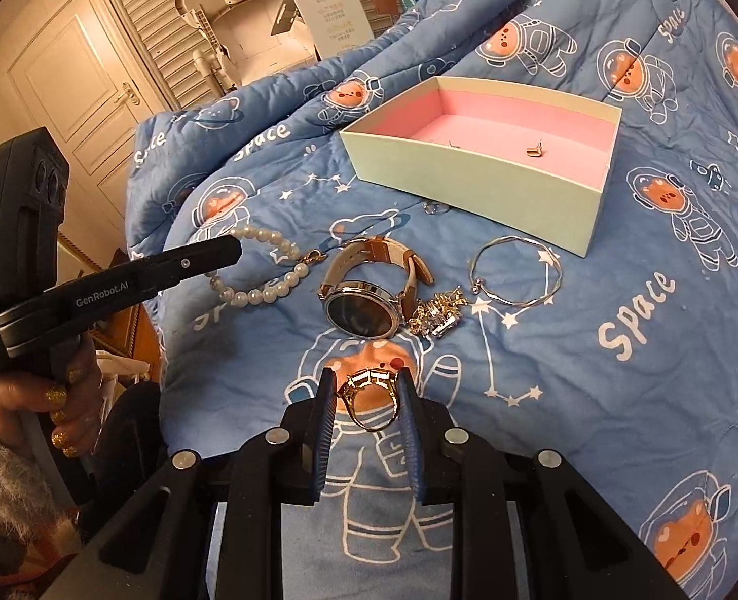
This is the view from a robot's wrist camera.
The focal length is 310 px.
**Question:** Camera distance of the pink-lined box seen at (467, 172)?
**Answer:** 0.173 m

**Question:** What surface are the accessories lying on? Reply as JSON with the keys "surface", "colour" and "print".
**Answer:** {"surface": "quilt", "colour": "blue", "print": "cartoon astronauts and stars"}

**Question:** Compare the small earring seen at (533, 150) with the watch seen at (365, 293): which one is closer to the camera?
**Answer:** the watch

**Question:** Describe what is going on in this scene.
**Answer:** A black gripper holds a gold-coloured ring between its two jaws, above bedding with a printed pattern. Several pieces of jewellery and an open box lie nearby. At the left, a hand with glittery nails holds another black device.

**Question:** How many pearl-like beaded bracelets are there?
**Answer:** Just one

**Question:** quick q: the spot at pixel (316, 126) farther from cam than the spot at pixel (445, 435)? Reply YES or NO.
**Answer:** YES

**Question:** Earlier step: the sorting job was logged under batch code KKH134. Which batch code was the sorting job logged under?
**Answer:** KKH134

